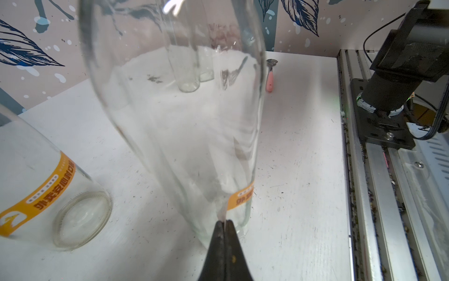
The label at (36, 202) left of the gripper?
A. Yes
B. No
A
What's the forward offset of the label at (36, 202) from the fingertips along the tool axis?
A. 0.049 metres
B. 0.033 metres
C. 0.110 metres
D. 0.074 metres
B
